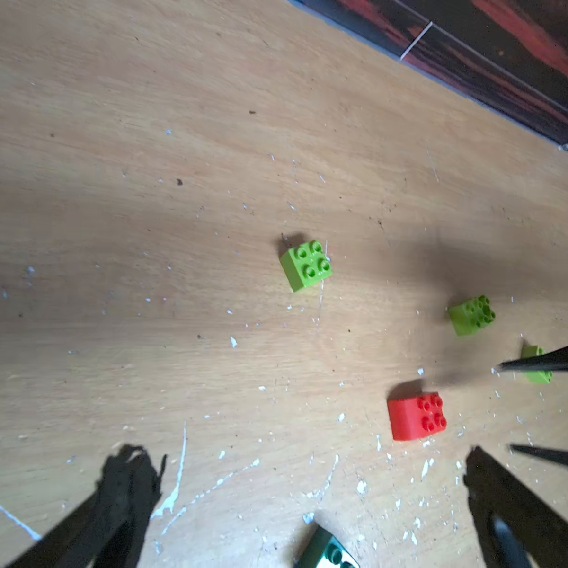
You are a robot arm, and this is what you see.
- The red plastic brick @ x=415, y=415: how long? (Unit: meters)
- 0.049 m.
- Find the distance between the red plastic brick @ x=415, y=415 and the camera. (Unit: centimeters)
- 27.9 cm.
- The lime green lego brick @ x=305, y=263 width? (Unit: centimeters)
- 3.7 cm.
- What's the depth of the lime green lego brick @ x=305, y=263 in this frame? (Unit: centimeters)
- 26.3 cm.
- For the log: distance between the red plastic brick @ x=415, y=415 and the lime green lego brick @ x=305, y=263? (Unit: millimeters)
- 157 mm.
